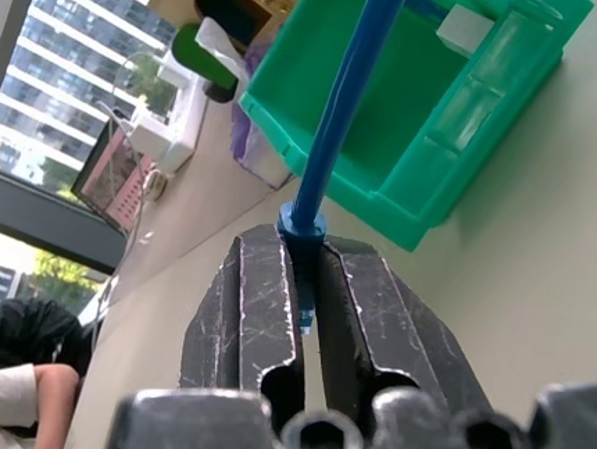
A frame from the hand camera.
Input: Find the depth of point (x=443, y=138).
Options: 13 centimeters | 23 centimeters | 4 centimeters | 8 centimeters
Output: 23 centimeters
Input: Which would the camera see as farther away: point (x=379, y=409) or point (x=532, y=230)?
Options: point (x=532, y=230) | point (x=379, y=409)
Output: point (x=532, y=230)
Input: Point (x=278, y=398) — depth?
Options: 25 centimeters | 3 centimeters | 13 centimeters | 6 centimeters
Output: 6 centimeters
